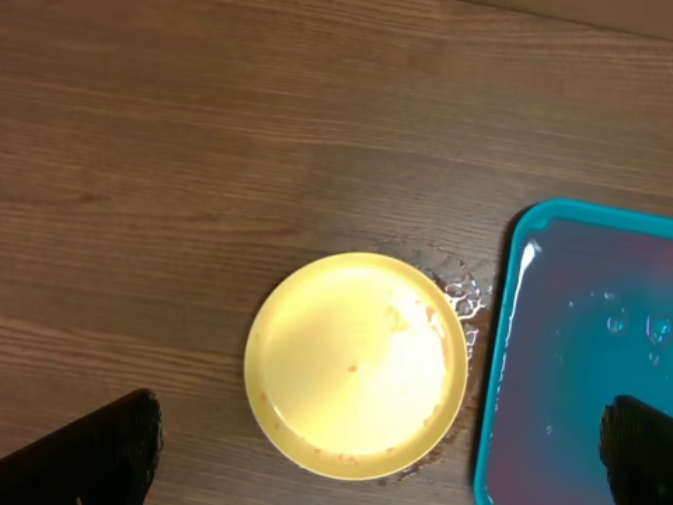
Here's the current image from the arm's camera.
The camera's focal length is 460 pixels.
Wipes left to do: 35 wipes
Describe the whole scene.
The camera looks down at a brown wood-grain surface with a pale yellow plate and a teal tray on it. Some clear liquid is spilled between them, and there are droplets or bubbles in the tray. Two dark gripper fingers reach in from the lower left and lower right.
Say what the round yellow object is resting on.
It is resting on a brown wood-grain surface.
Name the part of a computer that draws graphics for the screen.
The graphics card, or GPU.
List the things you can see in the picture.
There is a pale yellow plate, a teal tray, some spilled liquid, a wooden surface and two dark gripper fingers.
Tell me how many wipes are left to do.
There are 35 wipes left to do.
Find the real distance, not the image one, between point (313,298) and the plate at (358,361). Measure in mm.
68
